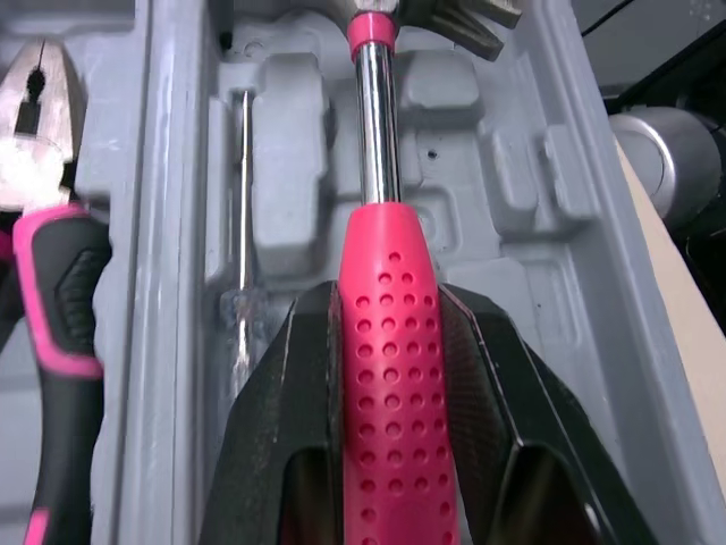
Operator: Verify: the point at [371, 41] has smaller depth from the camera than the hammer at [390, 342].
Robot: No
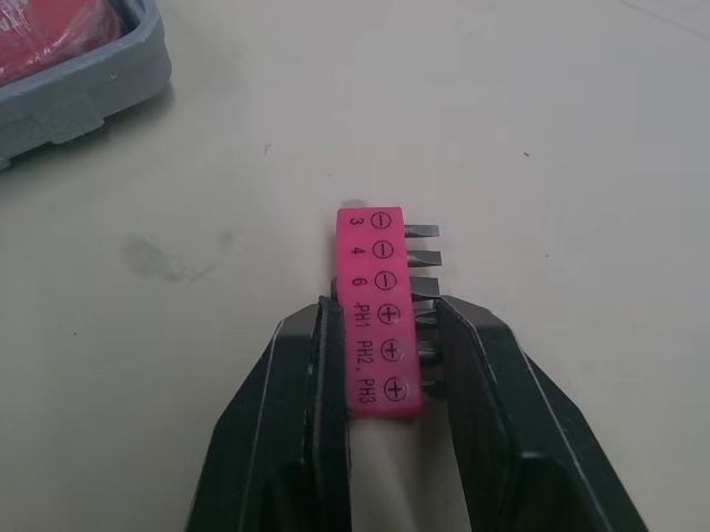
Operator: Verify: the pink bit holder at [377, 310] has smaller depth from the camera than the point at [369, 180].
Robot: Yes
